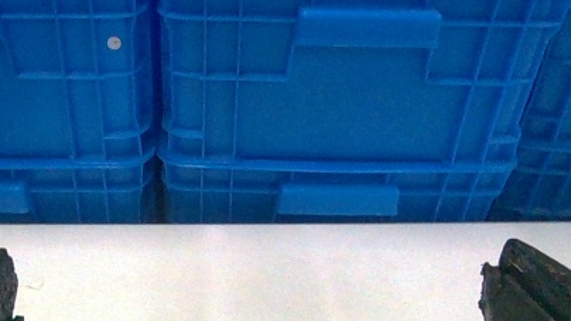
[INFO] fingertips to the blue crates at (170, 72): 35.9 cm.
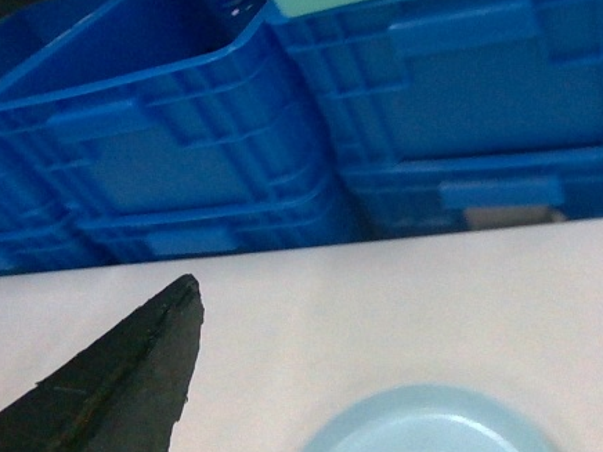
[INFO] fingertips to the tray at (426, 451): 28.3 cm.
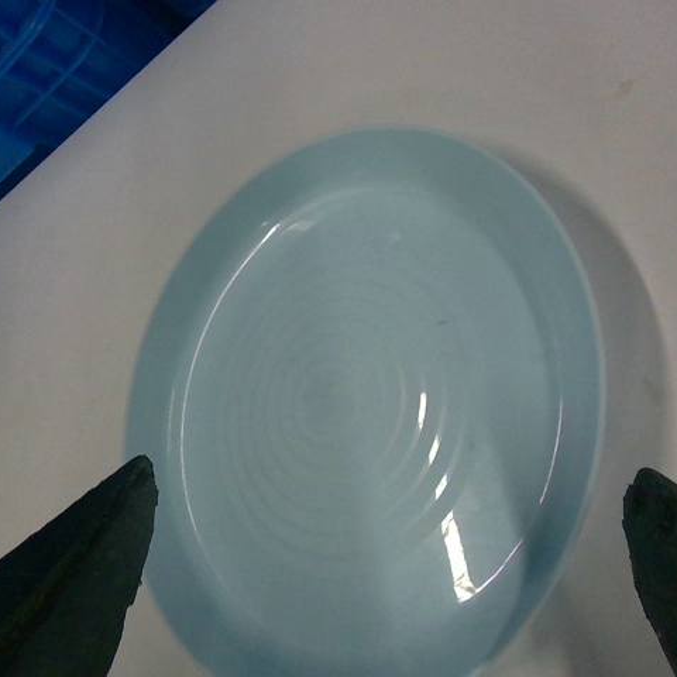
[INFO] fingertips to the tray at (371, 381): 8.6 cm.
